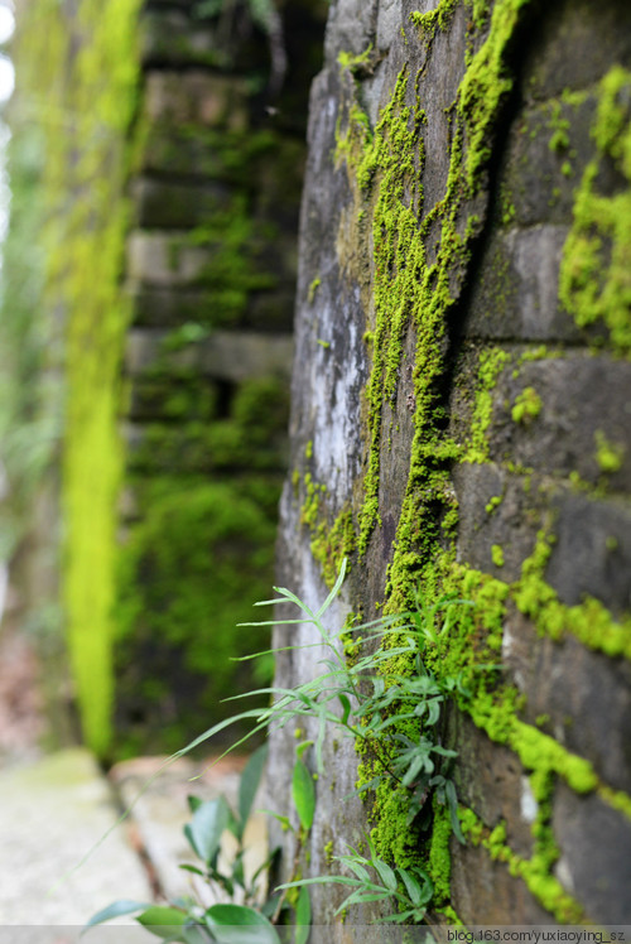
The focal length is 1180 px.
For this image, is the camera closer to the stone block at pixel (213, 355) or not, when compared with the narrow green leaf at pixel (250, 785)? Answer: no
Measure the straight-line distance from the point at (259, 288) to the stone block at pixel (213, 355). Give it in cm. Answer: 9.7 cm
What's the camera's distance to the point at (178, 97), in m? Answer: 1.351 m
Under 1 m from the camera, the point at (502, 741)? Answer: yes
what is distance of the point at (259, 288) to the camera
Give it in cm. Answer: 139.2 cm
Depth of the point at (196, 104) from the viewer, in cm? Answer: 136.0 cm
